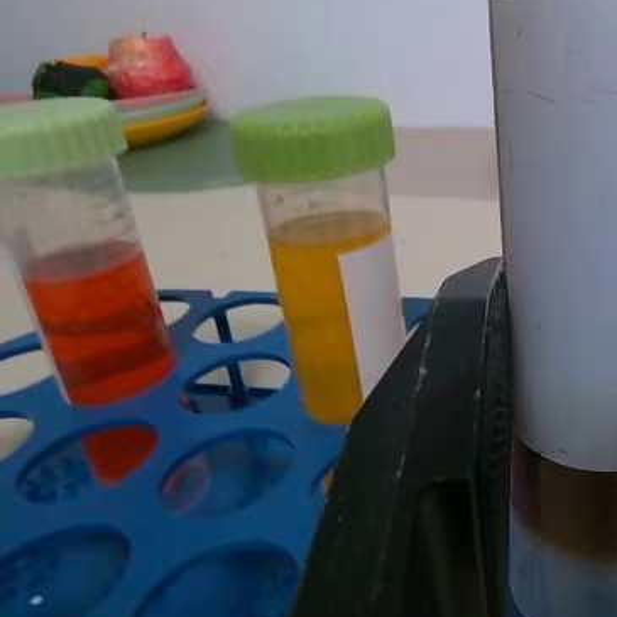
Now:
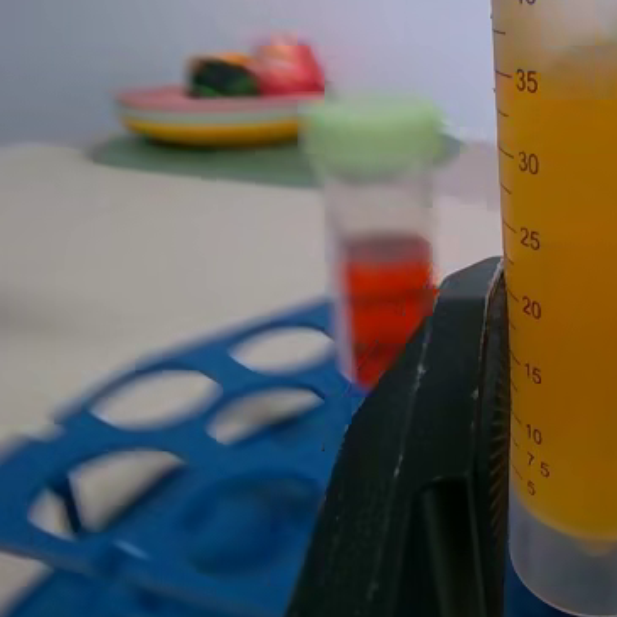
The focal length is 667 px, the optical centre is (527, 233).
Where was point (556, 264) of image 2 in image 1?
moved
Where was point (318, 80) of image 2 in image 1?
[187, 78]
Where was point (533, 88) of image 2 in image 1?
moved
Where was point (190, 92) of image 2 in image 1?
[31, 98]
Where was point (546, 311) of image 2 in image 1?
moved
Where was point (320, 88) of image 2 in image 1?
[190, 87]
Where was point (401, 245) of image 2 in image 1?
[79, 257]
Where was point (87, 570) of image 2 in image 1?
out of view
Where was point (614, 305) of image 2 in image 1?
moved
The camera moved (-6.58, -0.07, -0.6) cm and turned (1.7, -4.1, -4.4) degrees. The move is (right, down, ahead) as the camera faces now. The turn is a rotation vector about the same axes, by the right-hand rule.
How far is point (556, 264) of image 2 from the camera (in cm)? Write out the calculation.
In image 1: it moved, so can't triangulate
Depth ~ 7.9 cm
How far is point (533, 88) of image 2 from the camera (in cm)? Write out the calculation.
In image 1: it moved, so can't triangulate
Depth ~ 7.5 cm
